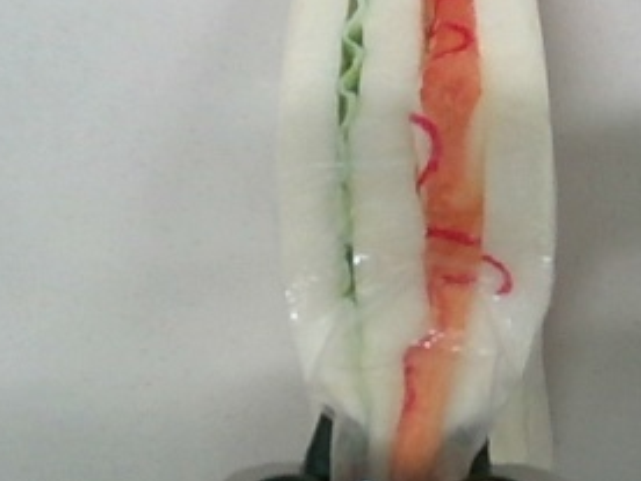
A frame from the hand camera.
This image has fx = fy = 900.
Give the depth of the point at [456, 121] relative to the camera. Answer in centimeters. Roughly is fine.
14

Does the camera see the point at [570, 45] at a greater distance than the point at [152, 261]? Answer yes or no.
no

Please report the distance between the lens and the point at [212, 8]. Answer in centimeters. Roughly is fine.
22

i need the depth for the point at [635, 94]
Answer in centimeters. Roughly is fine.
21

